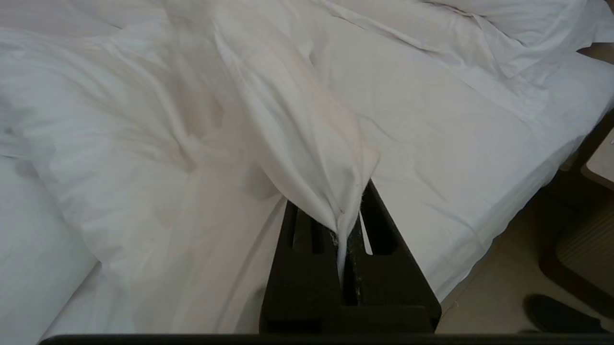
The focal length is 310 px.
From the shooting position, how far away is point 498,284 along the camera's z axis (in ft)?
3.349

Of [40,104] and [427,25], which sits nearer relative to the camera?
[40,104]

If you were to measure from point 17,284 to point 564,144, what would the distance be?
3.114 feet

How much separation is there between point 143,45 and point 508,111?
0.717 m

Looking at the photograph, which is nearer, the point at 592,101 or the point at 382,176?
the point at 382,176

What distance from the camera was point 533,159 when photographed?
0.610 meters

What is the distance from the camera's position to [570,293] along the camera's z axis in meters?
0.998

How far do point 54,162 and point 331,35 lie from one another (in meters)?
0.764

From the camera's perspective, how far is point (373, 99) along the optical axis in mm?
696

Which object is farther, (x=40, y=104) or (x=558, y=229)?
(x=558, y=229)

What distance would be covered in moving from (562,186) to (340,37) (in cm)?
106.2

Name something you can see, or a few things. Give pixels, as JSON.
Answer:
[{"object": "duvet", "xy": [297, 125]}]

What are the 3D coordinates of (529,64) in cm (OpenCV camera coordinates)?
(49.9, -24.2, 68.0)

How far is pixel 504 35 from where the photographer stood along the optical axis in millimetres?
697

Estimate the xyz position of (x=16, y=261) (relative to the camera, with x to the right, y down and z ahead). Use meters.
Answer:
(-0.336, 0.103, 0.356)

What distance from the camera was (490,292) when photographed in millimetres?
1008

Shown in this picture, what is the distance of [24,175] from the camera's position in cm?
38.9

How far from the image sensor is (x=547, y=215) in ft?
3.859
